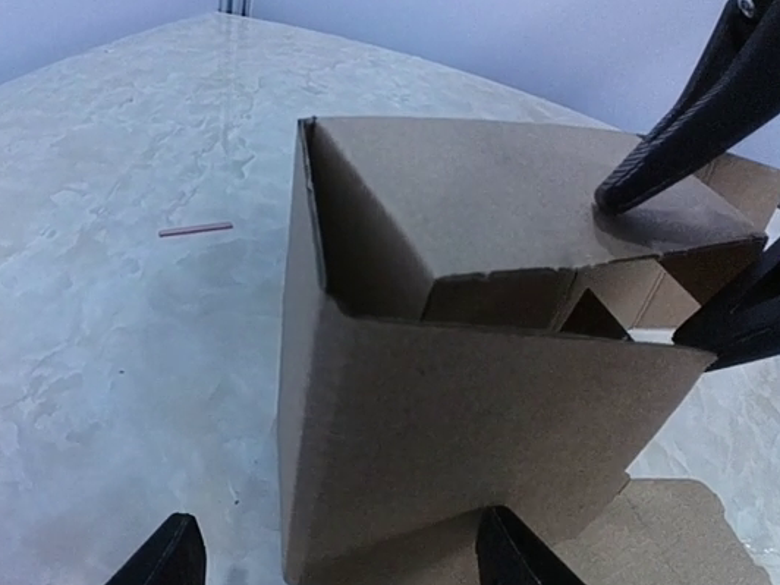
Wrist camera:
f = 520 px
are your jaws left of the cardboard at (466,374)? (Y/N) Y
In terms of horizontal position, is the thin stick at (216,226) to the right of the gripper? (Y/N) N
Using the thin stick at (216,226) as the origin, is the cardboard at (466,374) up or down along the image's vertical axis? Down
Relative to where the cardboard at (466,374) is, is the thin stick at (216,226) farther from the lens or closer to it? Farther
